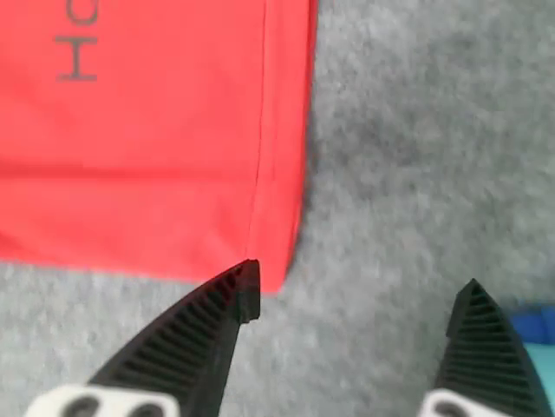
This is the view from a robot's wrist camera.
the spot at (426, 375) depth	7.7 inches.
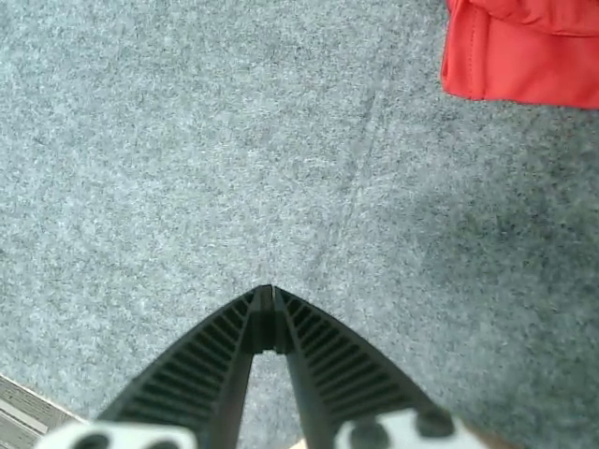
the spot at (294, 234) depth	9.5 inches.
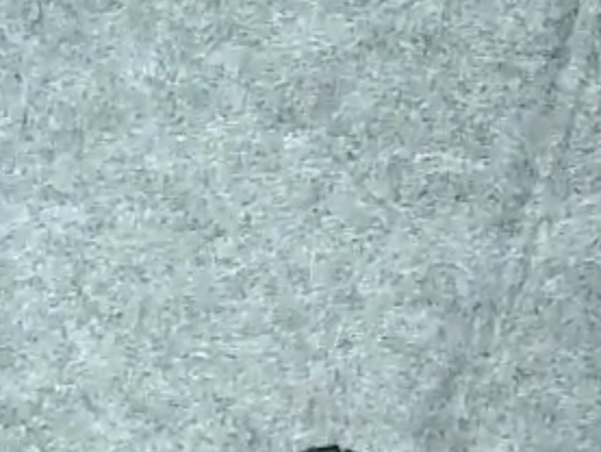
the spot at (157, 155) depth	10.6 inches.
